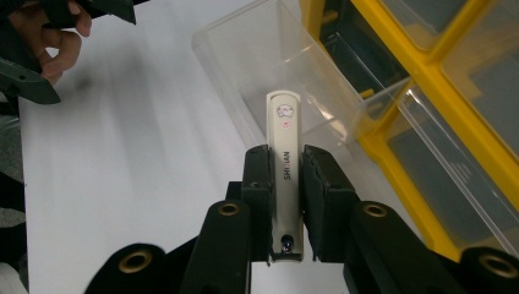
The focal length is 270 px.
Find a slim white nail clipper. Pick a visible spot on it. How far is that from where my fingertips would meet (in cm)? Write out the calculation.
Where the fingertips would meet: pixel (280, 162), depth ~ 11.2 cm
Slim white nail clipper: pixel (283, 101), depth ~ 9.4 cm
Forward = object depth - fingertip depth = 9.4 - 11.2 = -1.8 cm
Right of the fingertips ~ 0.0 cm
Down from the fingertips ~ -2.3 cm
Distance = sqrt(forward**2 + right**2 + down**2) = sqrt((-1.8)**2 + 0.0**2 + (-2.3)**2) = 2.9 cm
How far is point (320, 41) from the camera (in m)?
0.28
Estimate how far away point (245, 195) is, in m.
0.07
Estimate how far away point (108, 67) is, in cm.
32.5
